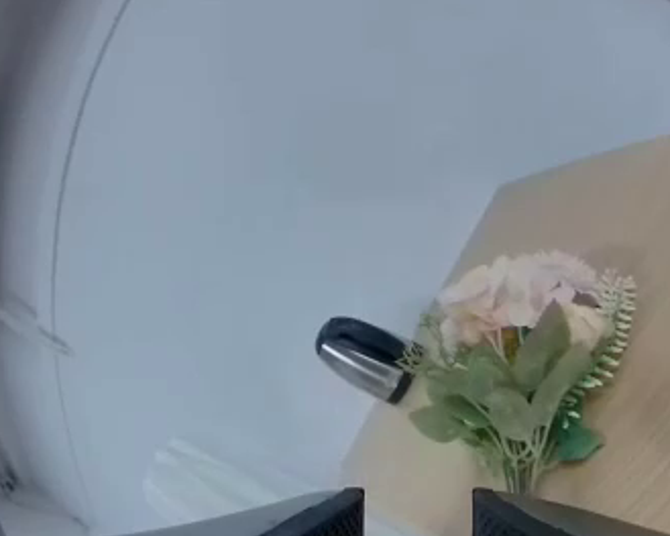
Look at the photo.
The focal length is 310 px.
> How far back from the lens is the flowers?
123 millimetres
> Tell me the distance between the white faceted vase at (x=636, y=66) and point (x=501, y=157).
not in this picture
